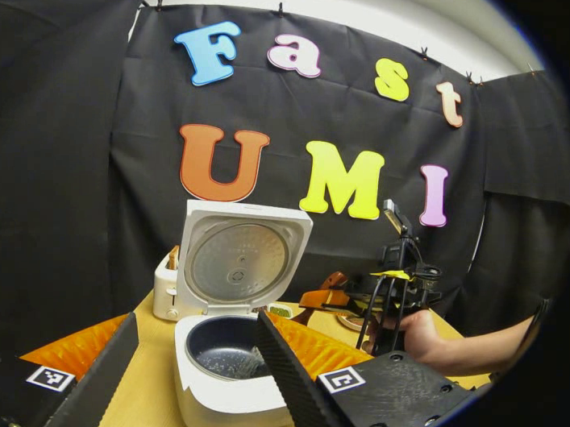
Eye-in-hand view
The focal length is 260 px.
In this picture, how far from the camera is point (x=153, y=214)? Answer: The camera sees point (x=153, y=214) at a depth of 30.2 inches.
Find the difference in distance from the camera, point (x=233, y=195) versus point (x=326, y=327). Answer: The distance from the camera to point (x=233, y=195) exceeds that to point (x=326, y=327) by 5.7 inches.
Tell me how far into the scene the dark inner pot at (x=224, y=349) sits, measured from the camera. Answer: From where the picture was taken, the dark inner pot at (x=224, y=349) is about 17.3 inches away.
